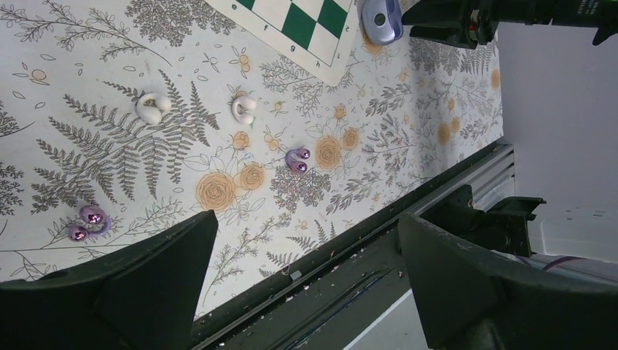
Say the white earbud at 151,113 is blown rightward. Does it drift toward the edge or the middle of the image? the middle
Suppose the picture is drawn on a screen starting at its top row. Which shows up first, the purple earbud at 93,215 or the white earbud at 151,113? the white earbud
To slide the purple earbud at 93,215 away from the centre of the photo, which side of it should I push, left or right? right
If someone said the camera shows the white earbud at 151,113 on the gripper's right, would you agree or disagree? disagree
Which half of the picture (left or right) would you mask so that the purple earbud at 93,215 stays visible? right
